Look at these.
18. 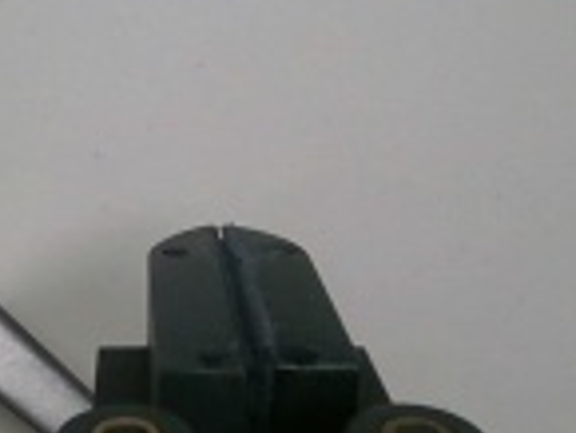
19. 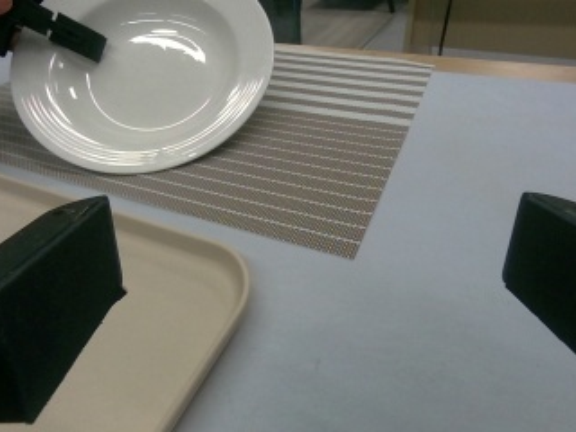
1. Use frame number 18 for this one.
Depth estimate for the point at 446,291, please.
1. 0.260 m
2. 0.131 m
2
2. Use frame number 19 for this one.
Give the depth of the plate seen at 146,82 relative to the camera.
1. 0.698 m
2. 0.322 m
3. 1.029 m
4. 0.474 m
2
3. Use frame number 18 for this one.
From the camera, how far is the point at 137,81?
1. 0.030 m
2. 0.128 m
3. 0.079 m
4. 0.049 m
2
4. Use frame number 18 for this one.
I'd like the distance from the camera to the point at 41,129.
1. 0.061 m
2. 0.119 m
2
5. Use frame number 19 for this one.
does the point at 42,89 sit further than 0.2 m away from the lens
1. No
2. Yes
2
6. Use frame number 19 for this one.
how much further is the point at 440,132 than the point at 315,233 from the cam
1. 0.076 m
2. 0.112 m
1
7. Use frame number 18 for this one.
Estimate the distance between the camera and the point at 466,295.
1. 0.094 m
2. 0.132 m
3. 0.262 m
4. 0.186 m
2
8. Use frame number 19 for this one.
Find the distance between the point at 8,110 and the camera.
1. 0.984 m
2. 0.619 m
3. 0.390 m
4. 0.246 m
3
